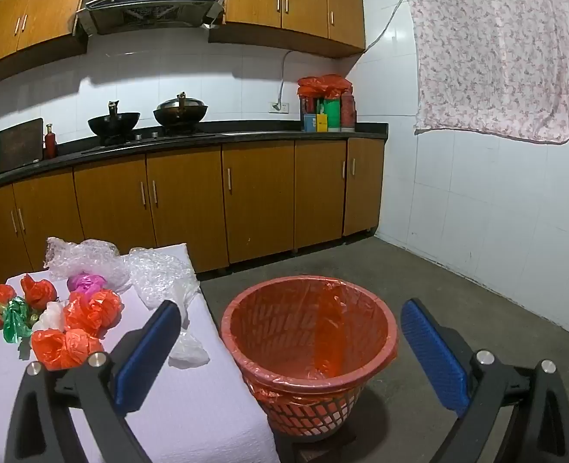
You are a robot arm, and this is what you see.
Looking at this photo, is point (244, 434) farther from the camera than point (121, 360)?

Yes.

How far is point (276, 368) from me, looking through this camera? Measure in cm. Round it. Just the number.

55

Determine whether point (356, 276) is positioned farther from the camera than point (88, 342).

Yes.

